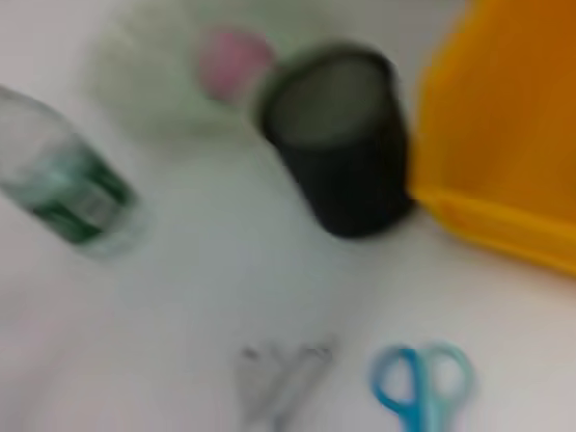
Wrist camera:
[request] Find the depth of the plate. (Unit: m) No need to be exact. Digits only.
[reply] 0.54
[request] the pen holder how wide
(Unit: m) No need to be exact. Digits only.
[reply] 0.07
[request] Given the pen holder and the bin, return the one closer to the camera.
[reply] pen holder
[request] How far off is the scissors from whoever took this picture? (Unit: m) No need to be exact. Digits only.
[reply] 0.33
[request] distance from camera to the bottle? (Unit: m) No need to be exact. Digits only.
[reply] 0.40
